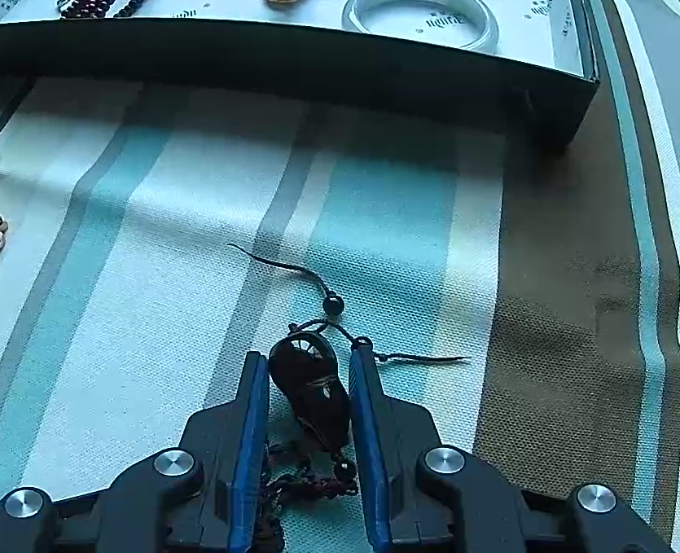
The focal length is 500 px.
Find the depth of point [416, 234].
Answer: approx. 0.154 meters
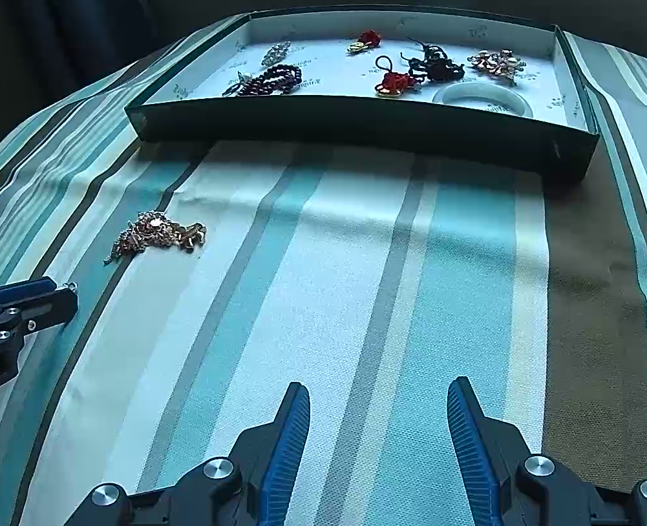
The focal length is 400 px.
Find the depth of point [562, 152].
Answer: approx. 0.182 meters
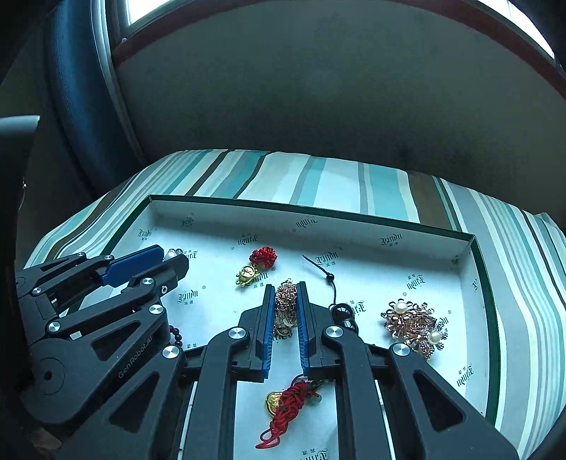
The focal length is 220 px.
Find the depth of point [225, 128].
Answer: approx. 0.552 meters
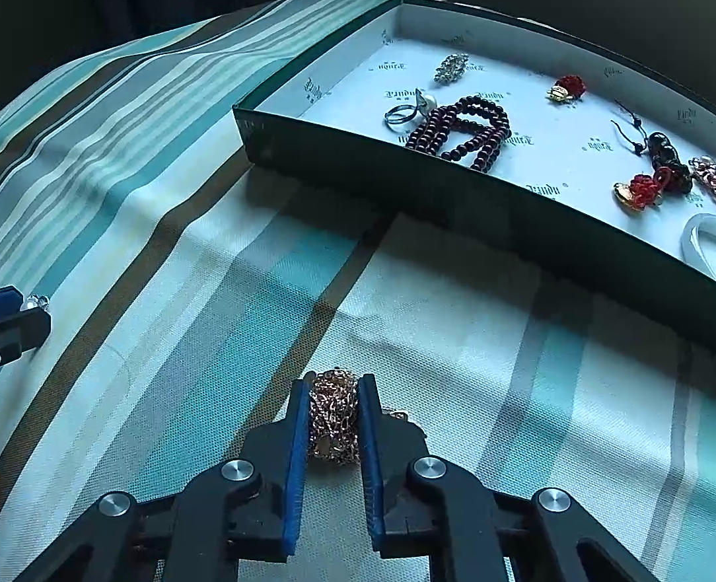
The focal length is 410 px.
Find the depth of point [62, 200].
Answer: approx. 0.196 meters
